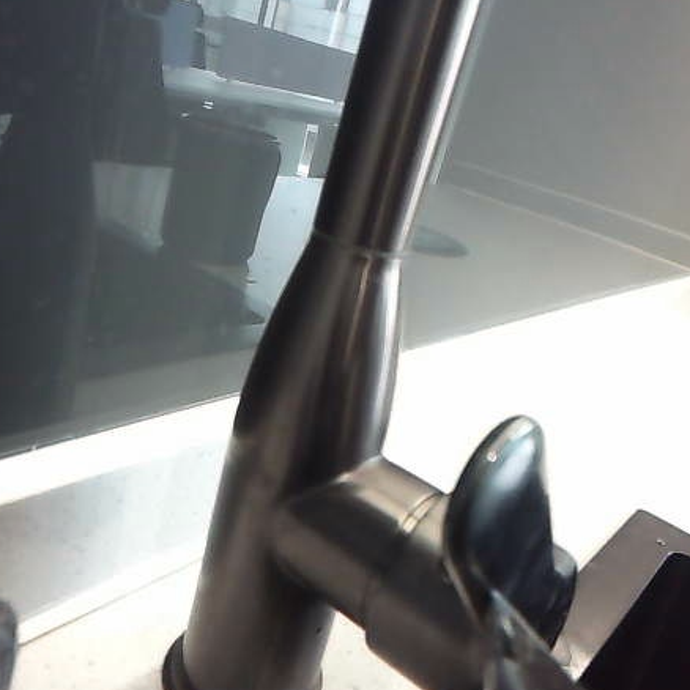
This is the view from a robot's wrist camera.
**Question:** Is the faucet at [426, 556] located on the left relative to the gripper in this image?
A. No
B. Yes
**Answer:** A

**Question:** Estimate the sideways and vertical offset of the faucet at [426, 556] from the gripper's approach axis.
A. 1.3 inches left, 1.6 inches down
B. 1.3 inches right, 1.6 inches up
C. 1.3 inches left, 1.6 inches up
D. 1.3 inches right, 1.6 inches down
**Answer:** D

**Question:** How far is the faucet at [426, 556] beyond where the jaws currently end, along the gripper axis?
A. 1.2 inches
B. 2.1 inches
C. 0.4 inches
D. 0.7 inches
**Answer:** B

